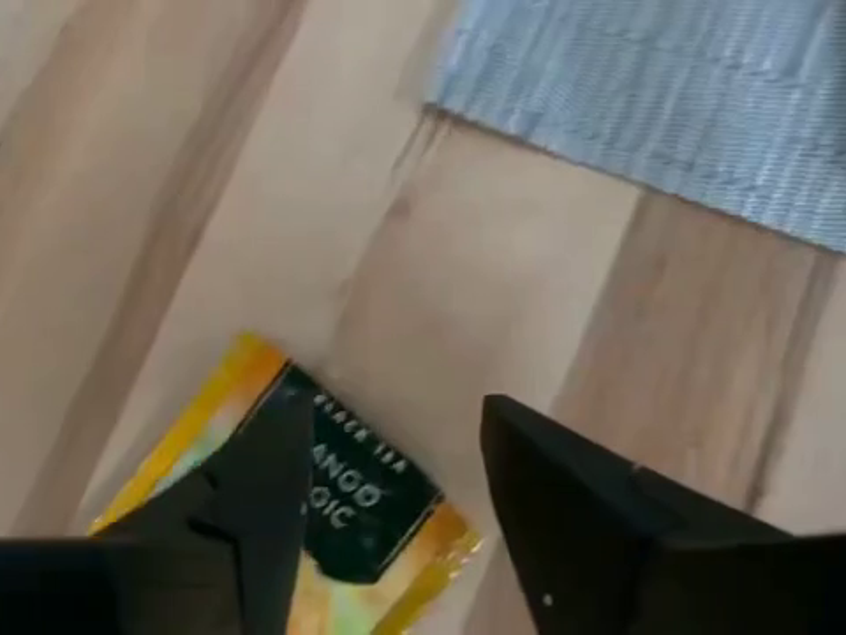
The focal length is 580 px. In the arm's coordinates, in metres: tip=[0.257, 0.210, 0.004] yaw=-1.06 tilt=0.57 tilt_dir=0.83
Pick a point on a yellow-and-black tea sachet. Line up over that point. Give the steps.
Yellow-and-black tea sachet: at (342, 512)
Where the gripper would land: (415, 419)
Gap right in the image ≈ -0.014 m
Gap up in the image ≈ -0.019 m
Image right, in the arm's axes = (cos(yaw), sin(yaw)) = (cos(-1.06), sin(-1.06)) = (0.489, -0.872)
Image up, in the arm's axes = (-sin(yaw), cos(yaw)) = (0.872, 0.489)
Move = gap right × image right + gap up × image up = -0.014 × (0.489, -0.872) + (-0.019) × (0.872, 0.489) = (-0.023, 0.003) m
New position = tip + move = (0.257, 0.210) + (-0.023, 0.003) = (0.234, 0.213) m
Length of the move = √((-0.023)² + 0.003²) = 0.023 m
Lined up before the move (within 0.02 m)? 0.023 ≥ 0.02, so no
